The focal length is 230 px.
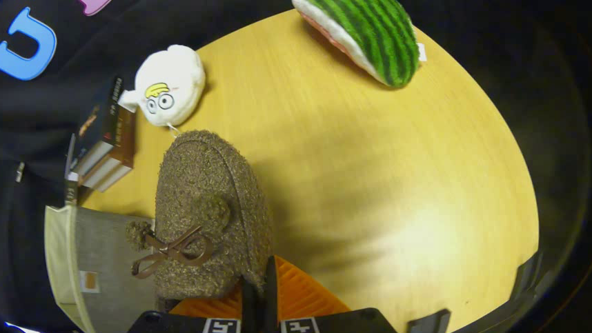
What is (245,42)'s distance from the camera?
1.536 feet

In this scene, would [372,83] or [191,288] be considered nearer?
[191,288]

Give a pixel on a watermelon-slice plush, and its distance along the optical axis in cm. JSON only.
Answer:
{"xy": [360, 29], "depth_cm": 23.5}

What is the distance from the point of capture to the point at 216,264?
0.10m

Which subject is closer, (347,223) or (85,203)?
(347,223)

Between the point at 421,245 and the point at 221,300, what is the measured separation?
23.0 centimetres

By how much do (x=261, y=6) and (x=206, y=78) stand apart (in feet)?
1.19

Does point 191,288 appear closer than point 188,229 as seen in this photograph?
Yes

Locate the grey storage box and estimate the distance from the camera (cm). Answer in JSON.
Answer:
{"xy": [94, 270], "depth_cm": 19.2}

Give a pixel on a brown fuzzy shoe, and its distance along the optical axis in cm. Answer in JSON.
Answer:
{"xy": [212, 208], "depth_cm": 11.9}

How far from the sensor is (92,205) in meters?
0.44

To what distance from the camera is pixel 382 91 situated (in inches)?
12.01

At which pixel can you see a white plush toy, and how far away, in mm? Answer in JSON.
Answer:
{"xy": [170, 84], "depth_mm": 341}

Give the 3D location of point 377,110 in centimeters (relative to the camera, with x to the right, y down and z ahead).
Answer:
(11.6, -8.9, 29.8)

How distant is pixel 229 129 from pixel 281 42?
10.02 inches

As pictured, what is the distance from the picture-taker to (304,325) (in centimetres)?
6.2

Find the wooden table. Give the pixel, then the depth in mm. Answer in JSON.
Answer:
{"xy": [401, 187], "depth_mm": 253}

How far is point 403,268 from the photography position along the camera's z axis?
0.712ft

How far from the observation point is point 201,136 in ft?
0.52

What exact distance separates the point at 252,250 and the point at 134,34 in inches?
30.45

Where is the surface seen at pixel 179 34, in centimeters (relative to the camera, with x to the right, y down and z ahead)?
(-34.2, -48.1, 51.9)

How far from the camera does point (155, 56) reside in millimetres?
347
